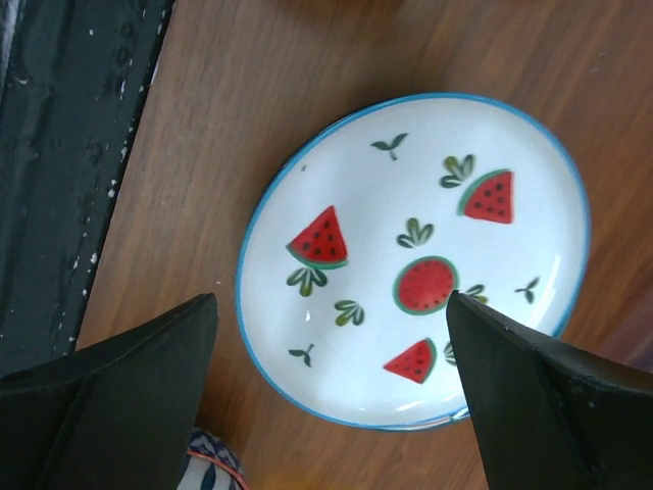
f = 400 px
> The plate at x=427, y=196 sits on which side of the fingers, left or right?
right
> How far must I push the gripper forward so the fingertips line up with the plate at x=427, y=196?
3.1 in
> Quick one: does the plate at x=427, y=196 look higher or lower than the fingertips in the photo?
higher
